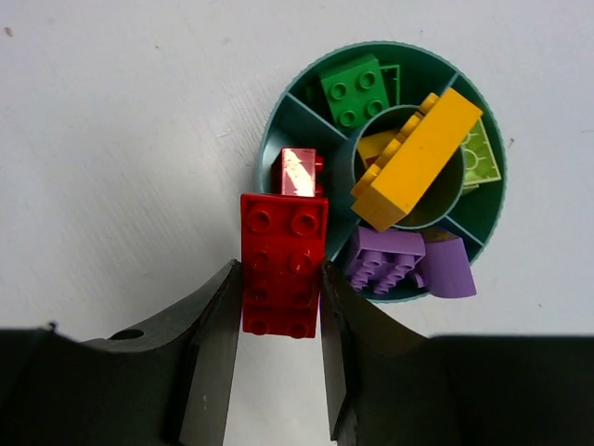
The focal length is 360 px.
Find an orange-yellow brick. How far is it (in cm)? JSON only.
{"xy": [394, 183], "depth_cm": 14.8}
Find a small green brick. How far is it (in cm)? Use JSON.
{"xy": [354, 85], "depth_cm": 19.7}
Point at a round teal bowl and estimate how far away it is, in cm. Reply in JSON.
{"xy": [300, 123], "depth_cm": 20.1}
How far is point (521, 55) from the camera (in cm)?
32.1
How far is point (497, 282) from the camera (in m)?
0.324
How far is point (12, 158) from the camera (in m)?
0.259
